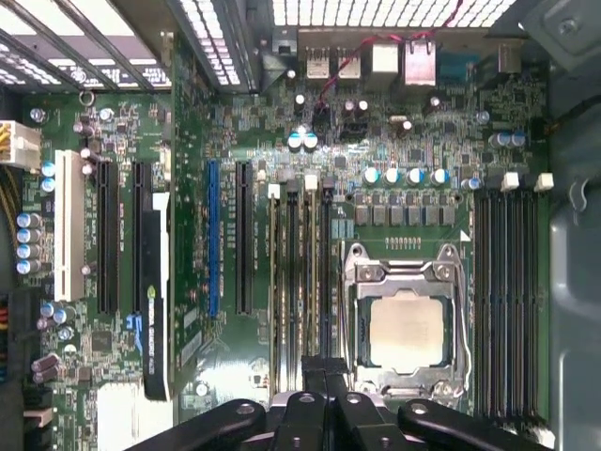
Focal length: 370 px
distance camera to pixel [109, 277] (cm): 21.8
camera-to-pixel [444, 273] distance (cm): 22.2
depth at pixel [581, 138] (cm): 20.4
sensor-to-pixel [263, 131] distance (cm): 22.6
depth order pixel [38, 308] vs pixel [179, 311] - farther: pixel [38, 308]
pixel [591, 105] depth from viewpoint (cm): 19.1
